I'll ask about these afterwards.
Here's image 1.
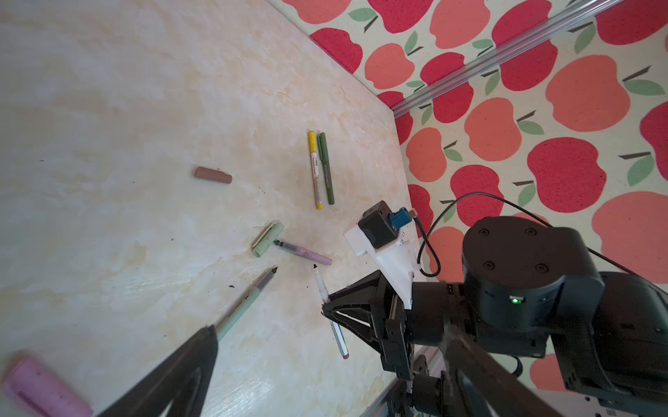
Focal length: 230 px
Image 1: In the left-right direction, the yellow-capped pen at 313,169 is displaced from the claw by 2.2 centimetres to the left.
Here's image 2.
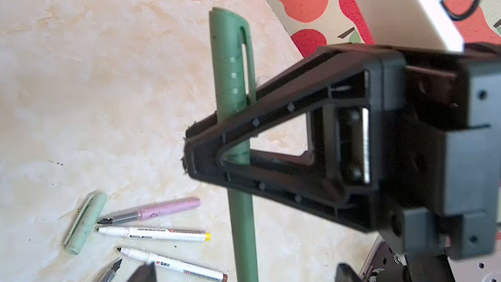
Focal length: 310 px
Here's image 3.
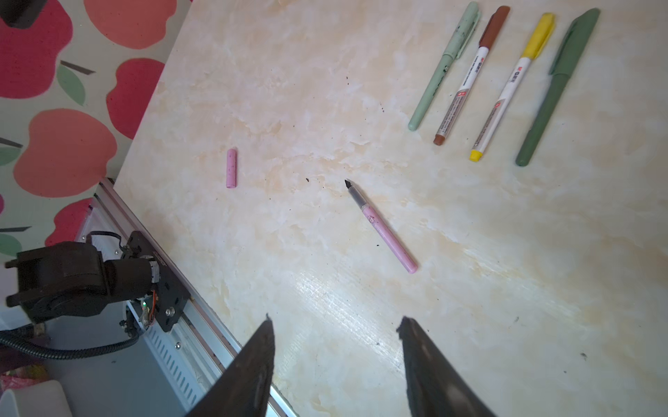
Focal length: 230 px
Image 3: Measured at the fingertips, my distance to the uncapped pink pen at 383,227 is 16.8 centimetres.
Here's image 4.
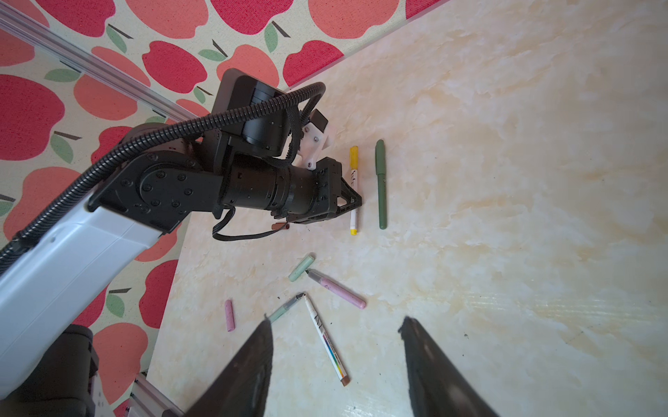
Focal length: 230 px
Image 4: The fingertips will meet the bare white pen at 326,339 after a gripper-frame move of 1.3 centimetres to the left, 23.6 centimetres down and 15.4 centimetres forward.
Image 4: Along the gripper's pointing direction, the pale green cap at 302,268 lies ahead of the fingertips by 24.6 centimetres.
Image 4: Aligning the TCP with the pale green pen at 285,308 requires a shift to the left.
